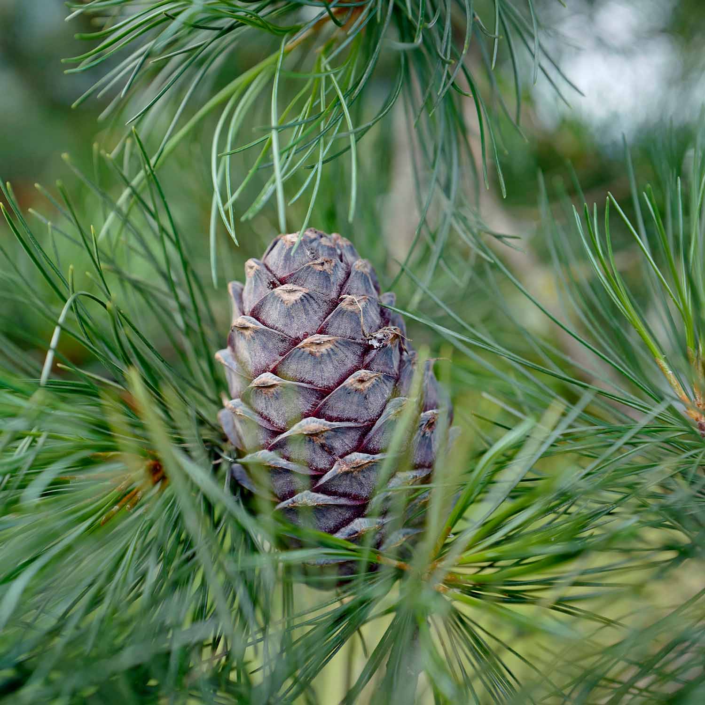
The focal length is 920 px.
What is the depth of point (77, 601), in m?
0.175
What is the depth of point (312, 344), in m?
0.194
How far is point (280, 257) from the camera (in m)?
0.206
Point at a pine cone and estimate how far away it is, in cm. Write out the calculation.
Location: (322, 383)
Edge pixels: (294, 235), (349, 539)
Apparent size = sqrt((349 - 294)**2 + (539 - 235)**2) = 309 px
Physical size ~ 6.6 cm
Distance from the camera = focal length * physical size / apparent size = 920 * 6.6 / 309 = 19.7 cm
